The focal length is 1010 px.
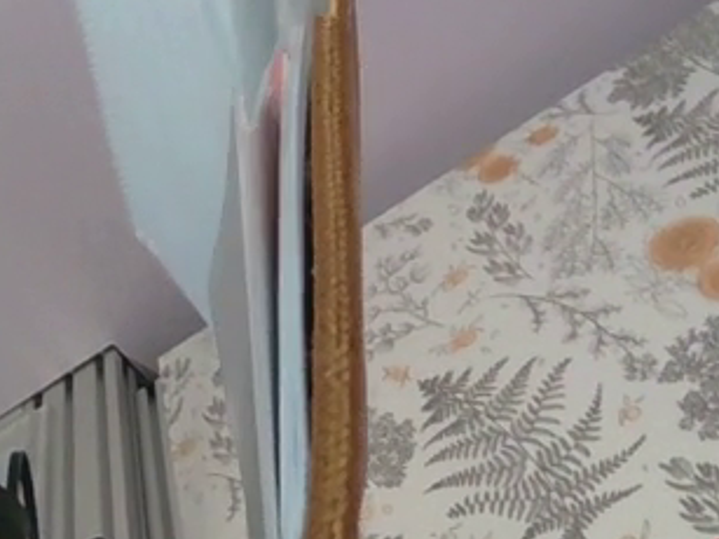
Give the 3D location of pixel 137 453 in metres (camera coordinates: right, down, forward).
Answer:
(-0.154, 0.127, 0.680)

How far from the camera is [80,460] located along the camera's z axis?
68.5 centimetres

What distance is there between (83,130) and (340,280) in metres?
0.65

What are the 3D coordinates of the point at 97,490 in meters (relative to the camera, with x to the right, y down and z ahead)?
(-0.174, 0.146, 0.650)

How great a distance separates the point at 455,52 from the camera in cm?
73.4

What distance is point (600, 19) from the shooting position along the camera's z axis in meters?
0.75

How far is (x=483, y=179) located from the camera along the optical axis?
2.302 ft

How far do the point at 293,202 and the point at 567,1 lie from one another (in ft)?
2.28

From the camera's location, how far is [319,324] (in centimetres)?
8.1

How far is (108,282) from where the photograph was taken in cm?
75.7

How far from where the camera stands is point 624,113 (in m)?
0.67

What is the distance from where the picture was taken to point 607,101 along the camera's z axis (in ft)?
2.27

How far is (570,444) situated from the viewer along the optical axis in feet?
1.60

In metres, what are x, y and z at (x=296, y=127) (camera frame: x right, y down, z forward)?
(-0.006, -0.012, 0.087)
